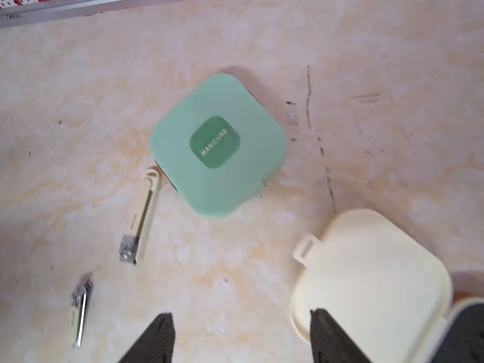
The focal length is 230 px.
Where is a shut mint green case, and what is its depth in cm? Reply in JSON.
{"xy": [217, 145], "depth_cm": 22.1}
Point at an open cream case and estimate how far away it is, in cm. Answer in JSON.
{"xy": [369, 282], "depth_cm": 20.9}
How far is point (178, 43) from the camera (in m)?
0.283
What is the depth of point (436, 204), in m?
0.214
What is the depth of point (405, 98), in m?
0.237
